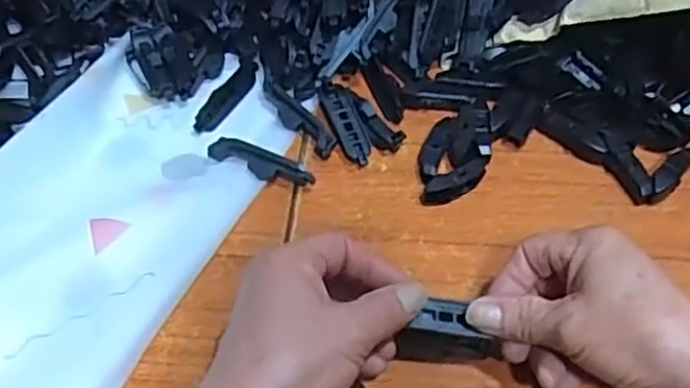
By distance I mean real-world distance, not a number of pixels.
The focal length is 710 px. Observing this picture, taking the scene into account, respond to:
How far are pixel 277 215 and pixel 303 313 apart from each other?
15.6 centimetres

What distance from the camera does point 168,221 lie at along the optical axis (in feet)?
1.47

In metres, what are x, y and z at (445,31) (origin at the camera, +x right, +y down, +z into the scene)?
(0.075, -0.121, 0.535)

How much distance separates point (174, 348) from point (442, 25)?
0.970 feet

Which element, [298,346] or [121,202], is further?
[121,202]

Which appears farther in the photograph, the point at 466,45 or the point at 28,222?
the point at 466,45

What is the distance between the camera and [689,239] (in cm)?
45.0

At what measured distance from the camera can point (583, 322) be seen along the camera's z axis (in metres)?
0.33

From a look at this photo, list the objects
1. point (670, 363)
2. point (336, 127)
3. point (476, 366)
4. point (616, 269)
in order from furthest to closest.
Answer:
point (336, 127)
point (476, 366)
point (616, 269)
point (670, 363)

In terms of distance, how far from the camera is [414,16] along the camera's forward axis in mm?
542

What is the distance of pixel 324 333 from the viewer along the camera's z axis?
31.3cm

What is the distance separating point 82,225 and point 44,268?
3.5 centimetres

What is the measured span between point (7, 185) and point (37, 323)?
0.10 metres

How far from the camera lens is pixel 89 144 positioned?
0.49 meters

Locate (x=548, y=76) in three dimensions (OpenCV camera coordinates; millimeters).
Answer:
(147, -85, 515)

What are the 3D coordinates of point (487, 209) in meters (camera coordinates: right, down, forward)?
(0.093, 0.010, 0.468)

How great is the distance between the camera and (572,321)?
0.33 meters

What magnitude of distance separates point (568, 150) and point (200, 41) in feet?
0.94

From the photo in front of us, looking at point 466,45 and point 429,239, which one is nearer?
point 429,239

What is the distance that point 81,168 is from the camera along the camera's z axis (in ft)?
1.55

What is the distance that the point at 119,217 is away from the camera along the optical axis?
0.44 metres

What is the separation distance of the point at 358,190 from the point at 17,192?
0.22 m

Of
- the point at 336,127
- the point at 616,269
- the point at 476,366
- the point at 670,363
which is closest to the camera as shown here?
the point at 670,363
